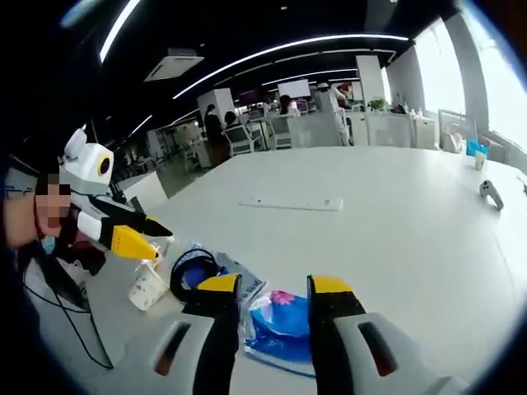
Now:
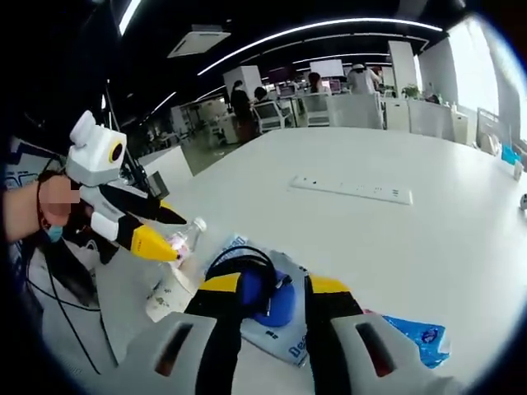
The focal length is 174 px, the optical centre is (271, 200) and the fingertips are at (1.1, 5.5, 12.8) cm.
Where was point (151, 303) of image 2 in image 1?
[132, 290]
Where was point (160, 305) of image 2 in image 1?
[138, 291]
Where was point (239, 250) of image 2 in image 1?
[194, 252]
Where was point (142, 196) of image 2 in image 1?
[128, 209]
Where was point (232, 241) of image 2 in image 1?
[191, 247]
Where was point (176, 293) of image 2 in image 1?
[150, 282]
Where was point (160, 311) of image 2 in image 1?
[138, 296]
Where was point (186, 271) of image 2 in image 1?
[159, 272]
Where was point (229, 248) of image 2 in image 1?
[187, 251]
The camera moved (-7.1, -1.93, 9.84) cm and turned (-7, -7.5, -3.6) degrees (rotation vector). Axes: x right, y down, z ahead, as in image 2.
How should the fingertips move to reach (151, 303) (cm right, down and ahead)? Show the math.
Match in image 1: (132, 290)
Lens distortion: large, but it has little effect on this depth
Corrected for the turn = (132, 290) rotated by (7, 7.5, 3.6) degrees = (167, 251)
Disparity in y = 251 - 303 = -52 px
Pixels from centre = 251 - 200 = 51 px
Depth = (focal length * move down - pixels from centre * move ahead) / disparity = (174 * (-1.93) - 51 * 9.84) / (-52) = (-335.82 - 501.84) / (-52) = -837.66 / (-52) = 16.1 cm
Right of the camera: about -16.1 cm
Down from the camera: about 13.8 cm
Offset = (right, down, depth) - fingertips = (-16.1, 13.8, 16.1) - (1.1, 5.5, 12.8) = (-17.2, 8.3, 3.3) cm
Is that point where the fingertips would close? no
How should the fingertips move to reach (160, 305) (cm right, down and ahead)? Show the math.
Match in image 1: (138, 291)
Lens distortion: large, but it has little effect on this depth
Corrected for the turn = (138, 291) rotated by (7, 7.5, 3.6) degrees = (172, 253)
Disparity in y = 253 - 305 = -52 px
Pixels from centre = 253 - 200 = 53 px
Depth = (focal length * move down - pixels from centre * move ahead) / disparity = (174 * (-1.93) - 53 * 9.84) / (-52) = (-335.82 - 521.52) / (-52) = -857.34 / (-52) = 16.5 cm
Right of the camera: about -14.9 cm
Down from the camera: about 14.0 cm
Offset = (right, down, depth) - fingertips = (-14.9, 14.0, 16.5) - (1.1, 5.5, 12.8) = (-16.0, 8.5, 3.7) cm
Is that point where the fingertips would close? no
